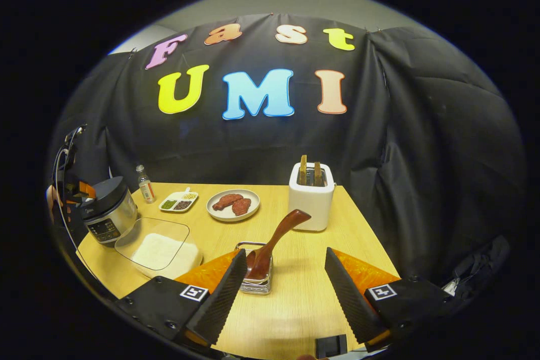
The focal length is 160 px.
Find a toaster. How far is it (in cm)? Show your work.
Position in the image: (311, 199)
Edges: (288, 190), (332, 199)
Size in the image = sqrt((332 - 288)**2 + (199 - 190)**2) = 45 px
True size ~ 11.9 cm
Distance = focal length * true size / size in the image = 160 * 11.9 / 45 = 42.3 cm
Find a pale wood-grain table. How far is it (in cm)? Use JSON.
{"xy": [310, 302], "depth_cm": 24.0}
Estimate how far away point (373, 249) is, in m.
0.365
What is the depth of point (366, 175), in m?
0.875
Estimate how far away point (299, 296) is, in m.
0.256
